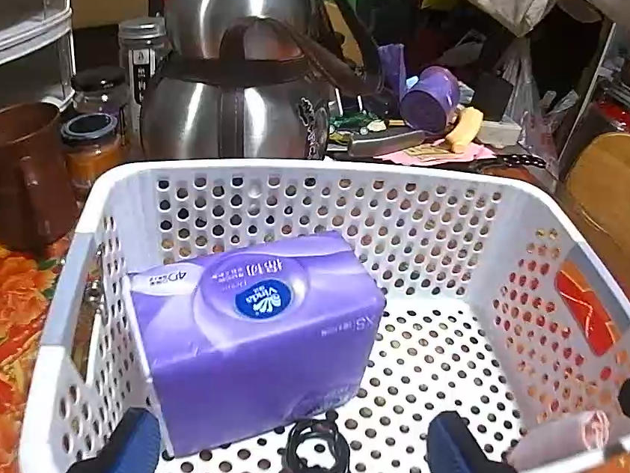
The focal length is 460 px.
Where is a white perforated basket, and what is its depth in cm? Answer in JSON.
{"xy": [597, 263], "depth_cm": 24.0}
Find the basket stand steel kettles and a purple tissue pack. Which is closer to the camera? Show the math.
Basket stand steel kettles: pixel (245, 99), depth ≈ 31.3 cm
Purple tissue pack: pixel (257, 338), depth ≈ 19.9 cm
Depths: 19.9 < 31.3
Answer: purple tissue pack
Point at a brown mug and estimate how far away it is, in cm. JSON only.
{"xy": [17, 181], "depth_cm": 31.0}
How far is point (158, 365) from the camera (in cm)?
18.3
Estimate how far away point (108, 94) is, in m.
0.40
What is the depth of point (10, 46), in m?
0.32
